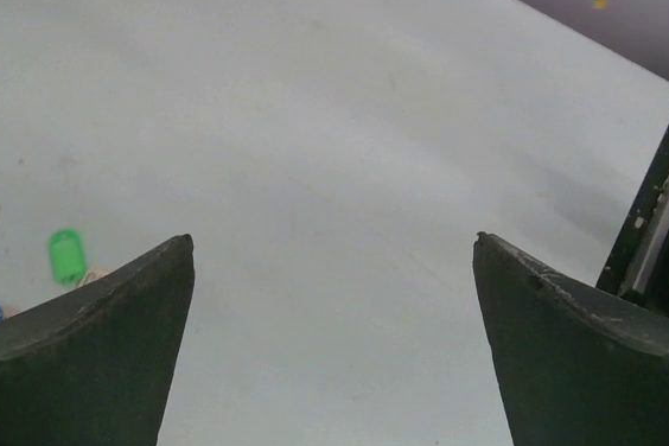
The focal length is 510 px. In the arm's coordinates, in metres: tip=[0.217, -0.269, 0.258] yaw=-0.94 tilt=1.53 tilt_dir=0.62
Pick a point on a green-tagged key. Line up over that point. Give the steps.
Green-tagged key: pixel (68, 260)
Spot straight below the gripper: (285, 436)
Error right in the picture ≈ -0.174 m
Error up in the picture ≈ 0.116 m
Picture right, in the arm's axes = (cos(yaw), sin(yaw)) = (cos(-0.94), sin(-0.94)) = (0.590, -0.808)
Picture up, in the arm's axes = (-sin(yaw), cos(yaw)) = (0.808, 0.590)
Move = error right × picture right + error up × picture up = -0.174 × (0.590, -0.808) + 0.116 × (0.808, 0.590) = (-0.009, 0.209) m
Target = tip + move = (0.217, -0.269) + (-0.009, 0.209) = (0.208, -0.060) m
Distance to move = √((-0.009)² + 0.209²) = 0.209 m
Lined up already (within 0.02 m)? 0.209 ≥ 0.02, so no
